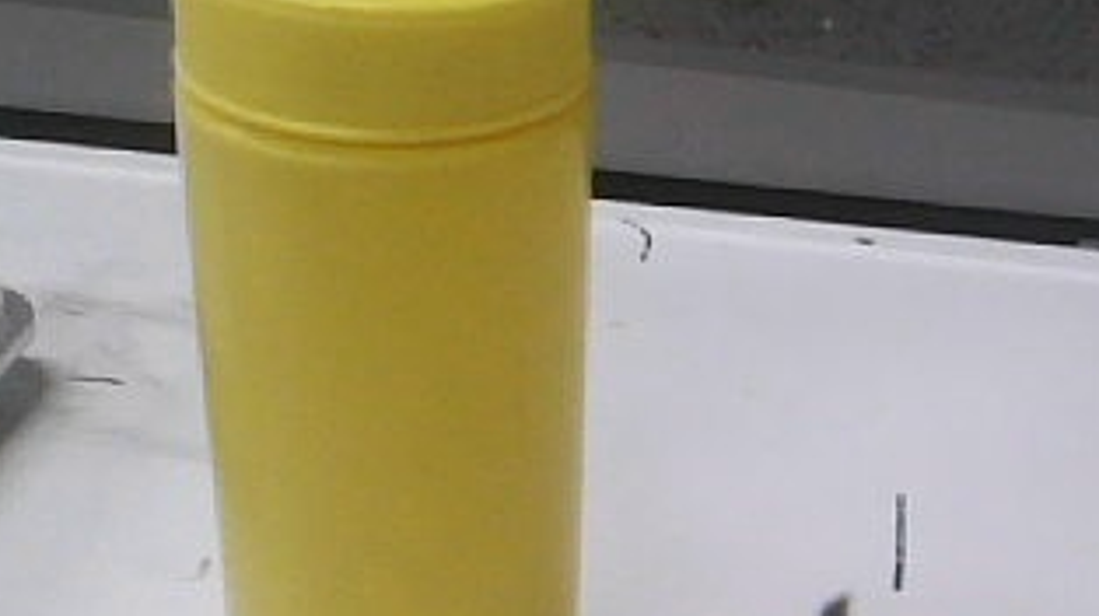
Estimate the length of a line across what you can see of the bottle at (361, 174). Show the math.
Actual size ≈ 6.0 cm
Endpoints: (182, 152), (588, 204)
Size in pixels = √((588 - 182)² + (204 - 152)²) = 409 px
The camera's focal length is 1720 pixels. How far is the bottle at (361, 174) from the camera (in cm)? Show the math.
Depth = focal length × actual size / size in pixels = 1720 × 6.0 / 409 = 25.2 cm
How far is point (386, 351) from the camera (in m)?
0.256
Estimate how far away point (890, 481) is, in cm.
42.8
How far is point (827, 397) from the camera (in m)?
0.459
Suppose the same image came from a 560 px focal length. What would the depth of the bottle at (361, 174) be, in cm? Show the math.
Depth = focal length × actual size / size in pixels = 560 × 6.0 / 409 = 8.2 cm
